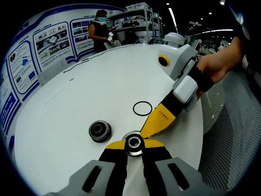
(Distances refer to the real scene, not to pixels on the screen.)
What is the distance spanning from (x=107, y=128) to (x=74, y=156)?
3.87 inches

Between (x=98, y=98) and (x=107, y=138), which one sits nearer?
(x=107, y=138)

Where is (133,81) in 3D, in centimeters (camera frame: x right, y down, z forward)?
(0.3, -6.3, 29.0)

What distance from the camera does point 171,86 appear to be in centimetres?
25.0

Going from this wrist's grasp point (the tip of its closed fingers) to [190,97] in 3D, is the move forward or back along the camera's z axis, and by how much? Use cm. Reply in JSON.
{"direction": "back", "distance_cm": 2.1}

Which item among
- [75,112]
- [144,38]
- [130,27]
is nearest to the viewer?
[75,112]

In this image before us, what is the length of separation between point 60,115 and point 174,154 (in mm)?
317

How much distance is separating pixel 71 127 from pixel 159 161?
8.22 inches

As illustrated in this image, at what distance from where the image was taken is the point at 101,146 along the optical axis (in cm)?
13.6

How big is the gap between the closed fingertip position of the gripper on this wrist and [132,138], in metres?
0.010

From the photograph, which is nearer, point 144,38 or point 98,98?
point 98,98

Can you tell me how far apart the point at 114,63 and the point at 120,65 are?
0.080 metres

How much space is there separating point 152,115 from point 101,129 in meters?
0.092

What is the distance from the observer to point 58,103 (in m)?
0.249

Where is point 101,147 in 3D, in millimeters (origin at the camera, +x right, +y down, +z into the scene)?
(-58, 87, 134)

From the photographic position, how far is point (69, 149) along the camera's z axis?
0.408 feet

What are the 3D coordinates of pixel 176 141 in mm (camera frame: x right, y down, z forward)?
(78, 74, 128)

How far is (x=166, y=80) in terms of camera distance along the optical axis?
280 millimetres

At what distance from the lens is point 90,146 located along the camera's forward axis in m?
0.135

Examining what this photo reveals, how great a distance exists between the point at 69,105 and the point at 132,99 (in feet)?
0.695

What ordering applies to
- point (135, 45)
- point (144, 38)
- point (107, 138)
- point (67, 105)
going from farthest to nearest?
point (144, 38) > point (135, 45) > point (67, 105) > point (107, 138)

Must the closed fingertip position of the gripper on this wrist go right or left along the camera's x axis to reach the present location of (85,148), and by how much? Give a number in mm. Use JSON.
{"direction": "left", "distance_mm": 96}

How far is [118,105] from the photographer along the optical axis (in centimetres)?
21.1

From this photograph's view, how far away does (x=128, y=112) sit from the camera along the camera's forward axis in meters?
0.193

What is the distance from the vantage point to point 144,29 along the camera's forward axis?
101.78 inches

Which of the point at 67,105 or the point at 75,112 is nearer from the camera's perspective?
the point at 75,112

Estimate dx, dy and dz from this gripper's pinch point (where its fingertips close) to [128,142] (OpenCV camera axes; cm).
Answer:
(-1.0, 0.5, 0.4)
